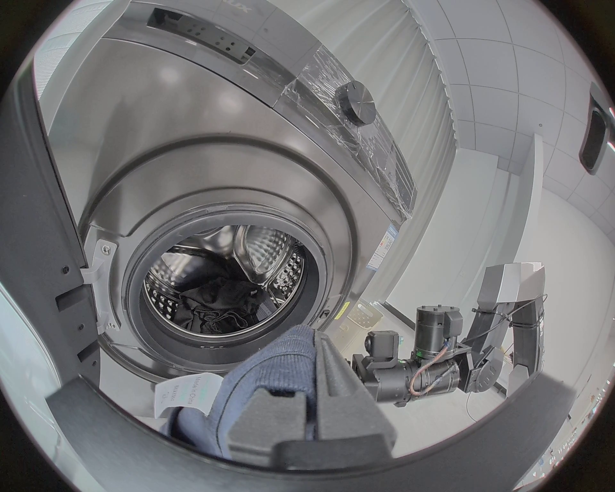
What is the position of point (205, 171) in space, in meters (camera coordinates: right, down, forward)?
(-0.097, -0.070, 0.135)

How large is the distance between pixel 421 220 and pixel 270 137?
2.315 meters

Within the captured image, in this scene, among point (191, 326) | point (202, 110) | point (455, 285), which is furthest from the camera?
point (455, 285)

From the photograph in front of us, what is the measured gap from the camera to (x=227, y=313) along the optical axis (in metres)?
0.382

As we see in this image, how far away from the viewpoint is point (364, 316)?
95.9 cm

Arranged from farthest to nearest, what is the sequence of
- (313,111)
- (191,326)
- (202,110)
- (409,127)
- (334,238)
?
(409,127) > (191,326) > (334,238) > (313,111) > (202,110)

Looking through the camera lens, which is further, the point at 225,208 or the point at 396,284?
the point at 396,284

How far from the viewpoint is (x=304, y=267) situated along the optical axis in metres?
0.344

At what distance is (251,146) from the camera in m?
0.144

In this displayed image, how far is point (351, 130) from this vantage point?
17.8cm

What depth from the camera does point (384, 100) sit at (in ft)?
2.621

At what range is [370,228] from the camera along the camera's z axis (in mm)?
301

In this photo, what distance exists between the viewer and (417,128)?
3.599ft

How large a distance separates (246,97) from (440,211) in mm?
2811

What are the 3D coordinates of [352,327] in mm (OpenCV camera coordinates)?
(189, 345, 641)

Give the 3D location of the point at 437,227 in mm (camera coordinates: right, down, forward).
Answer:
(1898, -267, 2030)

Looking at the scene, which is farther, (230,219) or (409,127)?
(409,127)

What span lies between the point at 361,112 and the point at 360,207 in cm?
14.0

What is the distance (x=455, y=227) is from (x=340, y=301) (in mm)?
2550

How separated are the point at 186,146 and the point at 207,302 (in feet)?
1.229

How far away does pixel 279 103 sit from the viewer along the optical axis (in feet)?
0.431

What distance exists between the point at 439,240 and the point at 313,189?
8.515 feet
